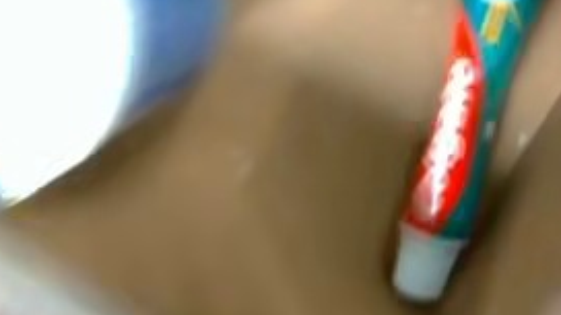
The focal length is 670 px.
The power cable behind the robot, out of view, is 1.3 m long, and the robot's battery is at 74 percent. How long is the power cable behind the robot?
The power cable is 1.3 m long.

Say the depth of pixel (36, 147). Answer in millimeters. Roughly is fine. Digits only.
160

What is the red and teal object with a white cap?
A tube of toothpaste

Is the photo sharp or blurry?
The photo is blurry, and the white area at the upper left is overexposed.

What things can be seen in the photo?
A toothpaste tube, a blurry white and blue object, and a brown surface

